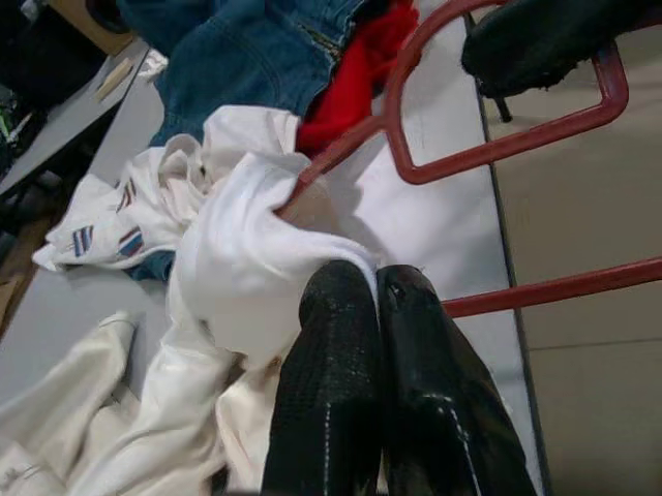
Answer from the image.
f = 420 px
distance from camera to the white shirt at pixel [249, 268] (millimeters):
121
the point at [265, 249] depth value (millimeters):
116
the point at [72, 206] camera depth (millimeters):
692
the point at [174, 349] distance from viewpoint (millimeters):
225
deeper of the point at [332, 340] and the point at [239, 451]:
point at [239, 451]
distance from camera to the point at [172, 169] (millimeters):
386
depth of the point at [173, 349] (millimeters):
225
